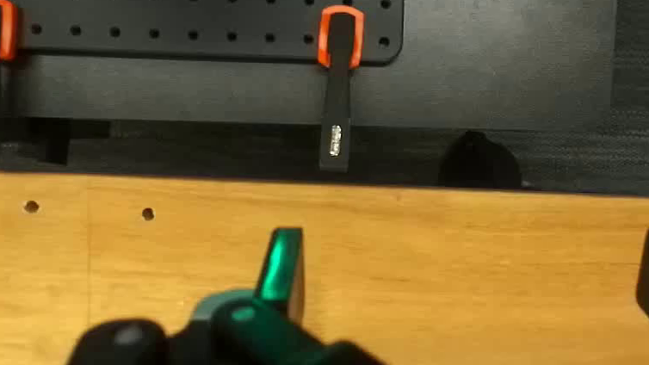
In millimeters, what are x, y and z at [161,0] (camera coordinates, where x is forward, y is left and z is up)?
(476, 120, 135)

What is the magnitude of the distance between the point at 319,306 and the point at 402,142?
32.68 inches

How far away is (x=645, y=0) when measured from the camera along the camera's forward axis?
1.253 metres

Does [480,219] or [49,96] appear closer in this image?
[480,219]

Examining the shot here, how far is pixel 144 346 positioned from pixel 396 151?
1170 millimetres

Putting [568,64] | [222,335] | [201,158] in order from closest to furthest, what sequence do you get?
1. [222,335]
2. [568,64]
3. [201,158]

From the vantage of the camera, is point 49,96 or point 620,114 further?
point 620,114

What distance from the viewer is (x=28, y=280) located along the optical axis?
468mm

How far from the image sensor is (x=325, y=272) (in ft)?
1.506

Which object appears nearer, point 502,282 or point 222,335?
point 222,335

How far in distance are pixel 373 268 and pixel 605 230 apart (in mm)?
172

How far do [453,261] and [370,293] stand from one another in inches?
2.54

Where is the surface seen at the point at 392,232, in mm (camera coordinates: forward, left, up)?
(455, -50, -37)

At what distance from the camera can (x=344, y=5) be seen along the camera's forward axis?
473 mm

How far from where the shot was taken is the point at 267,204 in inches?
17.96

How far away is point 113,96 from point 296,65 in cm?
14.3

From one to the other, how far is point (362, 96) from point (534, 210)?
15.7 cm

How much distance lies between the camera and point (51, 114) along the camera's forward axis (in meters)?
0.501

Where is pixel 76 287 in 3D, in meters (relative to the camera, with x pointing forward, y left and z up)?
(0.467, 0.178, -0.076)

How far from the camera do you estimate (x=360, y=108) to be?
49.6 centimetres

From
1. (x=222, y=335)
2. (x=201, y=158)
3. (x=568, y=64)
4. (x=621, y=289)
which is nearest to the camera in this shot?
(x=222, y=335)

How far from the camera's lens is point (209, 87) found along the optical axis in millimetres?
495

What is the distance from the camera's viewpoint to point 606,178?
1282 mm
